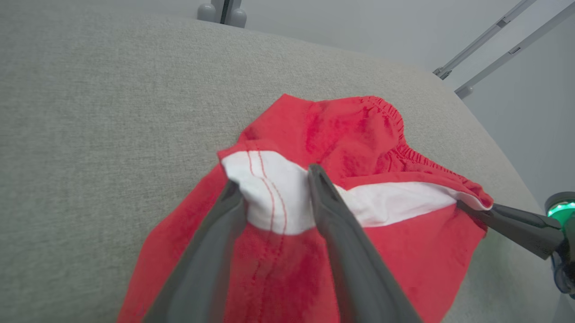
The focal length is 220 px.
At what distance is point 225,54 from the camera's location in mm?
226

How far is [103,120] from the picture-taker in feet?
0.47

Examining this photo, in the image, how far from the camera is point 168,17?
0.23 meters

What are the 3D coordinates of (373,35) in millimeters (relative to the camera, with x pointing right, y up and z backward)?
(280, 387, -700)

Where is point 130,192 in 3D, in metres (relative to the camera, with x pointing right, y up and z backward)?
(-0.093, -0.022, -0.129)

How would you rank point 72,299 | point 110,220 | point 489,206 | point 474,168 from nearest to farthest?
1. point 72,299
2. point 110,220
3. point 489,206
4. point 474,168

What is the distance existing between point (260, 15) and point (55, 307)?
0.62m

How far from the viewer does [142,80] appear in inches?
6.70

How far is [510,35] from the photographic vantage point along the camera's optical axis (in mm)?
862

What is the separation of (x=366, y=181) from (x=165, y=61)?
0.20 meters

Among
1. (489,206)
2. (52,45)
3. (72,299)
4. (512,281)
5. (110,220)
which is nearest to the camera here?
(72,299)

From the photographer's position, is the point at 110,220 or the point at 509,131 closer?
the point at 110,220

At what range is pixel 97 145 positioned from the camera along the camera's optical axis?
0.13m

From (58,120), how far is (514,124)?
1.57 m

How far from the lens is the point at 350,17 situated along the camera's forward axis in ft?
2.02

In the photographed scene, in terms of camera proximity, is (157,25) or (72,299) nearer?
(72,299)

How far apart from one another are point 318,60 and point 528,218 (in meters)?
0.27

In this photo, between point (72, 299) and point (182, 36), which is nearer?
point (72, 299)

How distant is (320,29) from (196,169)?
625mm

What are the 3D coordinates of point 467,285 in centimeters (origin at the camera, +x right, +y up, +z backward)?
(18.0, -13.0, -20.8)

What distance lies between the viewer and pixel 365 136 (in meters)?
0.20

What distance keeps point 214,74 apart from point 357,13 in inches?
23.20

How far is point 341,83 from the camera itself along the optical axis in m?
0.28
